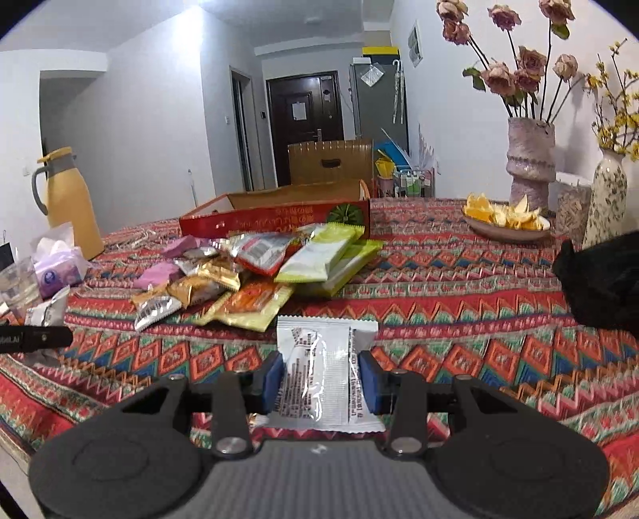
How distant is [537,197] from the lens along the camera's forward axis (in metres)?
0.538

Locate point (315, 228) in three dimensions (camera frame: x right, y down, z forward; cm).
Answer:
(-0.9, -8.4, 41.3)

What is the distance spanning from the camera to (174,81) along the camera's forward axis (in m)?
2.208

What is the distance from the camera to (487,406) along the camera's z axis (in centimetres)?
7.4

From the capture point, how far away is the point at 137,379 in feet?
0.721

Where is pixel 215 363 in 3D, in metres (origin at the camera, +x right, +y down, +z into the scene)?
(-0.091, 0.064, 0.238)

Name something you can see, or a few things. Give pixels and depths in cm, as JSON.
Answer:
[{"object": "box", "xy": [280, 218], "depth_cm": 45.2}]

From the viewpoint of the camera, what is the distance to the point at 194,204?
2.848m

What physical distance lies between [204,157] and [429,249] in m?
2.848

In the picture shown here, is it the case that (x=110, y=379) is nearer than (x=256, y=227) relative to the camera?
Yes

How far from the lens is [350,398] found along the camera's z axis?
0.124 m

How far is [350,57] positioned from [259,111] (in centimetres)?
170.5

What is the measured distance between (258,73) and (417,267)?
4.876m

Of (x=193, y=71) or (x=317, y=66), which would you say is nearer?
(x=193, y=71)

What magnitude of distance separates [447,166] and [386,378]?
1.844 metres

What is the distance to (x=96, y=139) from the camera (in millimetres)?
2490

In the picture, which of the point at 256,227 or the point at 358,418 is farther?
the point at 256,227

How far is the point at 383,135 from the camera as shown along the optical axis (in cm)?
276.7
